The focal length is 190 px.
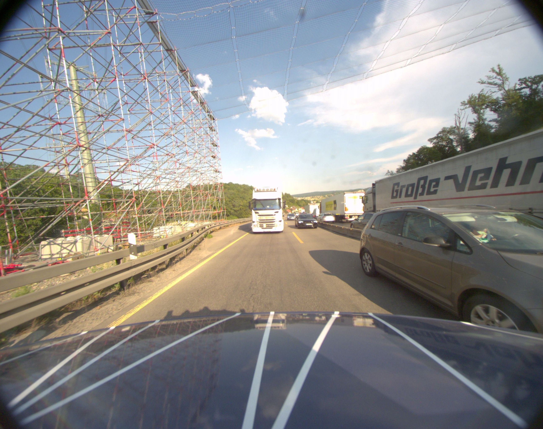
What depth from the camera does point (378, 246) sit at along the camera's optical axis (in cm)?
389

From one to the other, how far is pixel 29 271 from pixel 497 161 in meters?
16.4

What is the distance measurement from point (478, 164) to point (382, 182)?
285 inches

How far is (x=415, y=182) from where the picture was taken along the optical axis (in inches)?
457

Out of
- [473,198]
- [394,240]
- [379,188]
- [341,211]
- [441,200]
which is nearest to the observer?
[394,240]

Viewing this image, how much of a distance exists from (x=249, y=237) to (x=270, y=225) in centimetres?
178

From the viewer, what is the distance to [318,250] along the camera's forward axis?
8418 mm

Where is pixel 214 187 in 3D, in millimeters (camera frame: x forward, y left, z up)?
(24885, 7605, 3824)

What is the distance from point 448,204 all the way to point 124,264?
1309cm

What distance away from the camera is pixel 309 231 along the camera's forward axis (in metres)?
16.4

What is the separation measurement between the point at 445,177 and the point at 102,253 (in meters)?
16.9

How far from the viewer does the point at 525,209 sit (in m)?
6.53

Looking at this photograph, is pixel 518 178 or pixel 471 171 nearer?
pixel 518 178

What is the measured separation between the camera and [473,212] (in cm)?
825

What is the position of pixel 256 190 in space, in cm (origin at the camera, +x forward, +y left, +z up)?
(1461, 125, 200)

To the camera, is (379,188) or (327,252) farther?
(379,188)

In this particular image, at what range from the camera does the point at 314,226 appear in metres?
19.0

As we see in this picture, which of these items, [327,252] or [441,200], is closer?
[327,252]

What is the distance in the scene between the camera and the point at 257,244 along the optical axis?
10284 mm

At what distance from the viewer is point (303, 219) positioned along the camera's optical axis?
19399 millimetres

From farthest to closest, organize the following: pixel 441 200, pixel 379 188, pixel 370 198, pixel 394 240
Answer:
pixel 370 198 > pixel 379 188 > pixel 441 200 > pixel 394 240

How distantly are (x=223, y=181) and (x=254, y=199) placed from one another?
56.4 ft

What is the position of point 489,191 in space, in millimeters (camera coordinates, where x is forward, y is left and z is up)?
(7623, -8671, 1009)
